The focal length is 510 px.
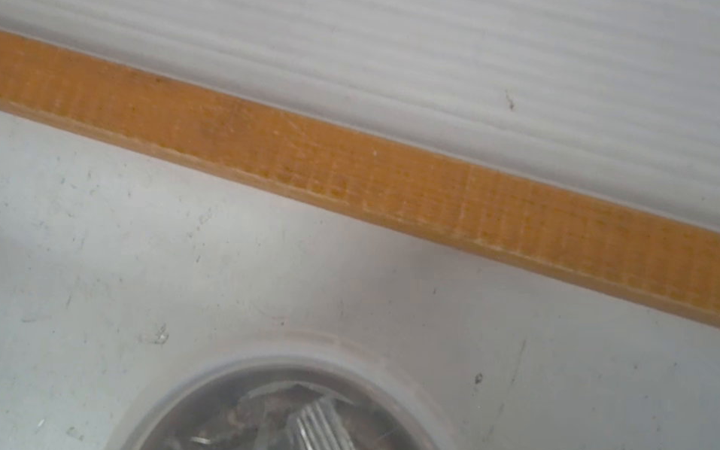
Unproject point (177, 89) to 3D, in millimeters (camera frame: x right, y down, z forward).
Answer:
(-53, -37, 142)

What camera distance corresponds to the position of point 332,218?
0.159 m

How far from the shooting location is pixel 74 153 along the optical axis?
0.152m

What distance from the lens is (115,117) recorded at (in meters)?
0.136

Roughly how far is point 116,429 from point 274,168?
0.086 m

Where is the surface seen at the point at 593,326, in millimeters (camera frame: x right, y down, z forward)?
(64, 28, 164)

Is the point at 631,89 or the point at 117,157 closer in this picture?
the point at 117,157

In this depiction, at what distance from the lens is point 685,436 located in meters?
0.161

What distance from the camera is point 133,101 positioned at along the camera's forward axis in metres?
0.139

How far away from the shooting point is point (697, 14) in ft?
0.613

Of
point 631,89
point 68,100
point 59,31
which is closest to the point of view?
point 68,100

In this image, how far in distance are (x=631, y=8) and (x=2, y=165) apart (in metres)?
0.206

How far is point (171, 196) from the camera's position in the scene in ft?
0.504

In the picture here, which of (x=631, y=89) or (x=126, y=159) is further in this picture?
(x=631, y=89)

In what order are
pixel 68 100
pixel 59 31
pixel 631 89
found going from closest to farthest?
pixel 68 100
pixel 59 31
pixel 631 89

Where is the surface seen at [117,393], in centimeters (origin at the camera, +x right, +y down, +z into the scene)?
(-7.3, 4.8, 13.8)

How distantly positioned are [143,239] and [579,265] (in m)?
0.125

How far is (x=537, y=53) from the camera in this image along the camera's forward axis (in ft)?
0.582

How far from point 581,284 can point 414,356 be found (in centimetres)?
5.0

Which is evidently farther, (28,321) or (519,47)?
(519,47)

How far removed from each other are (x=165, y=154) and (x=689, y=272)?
0.146m

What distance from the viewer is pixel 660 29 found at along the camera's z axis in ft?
0.604

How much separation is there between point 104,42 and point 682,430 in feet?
0.671
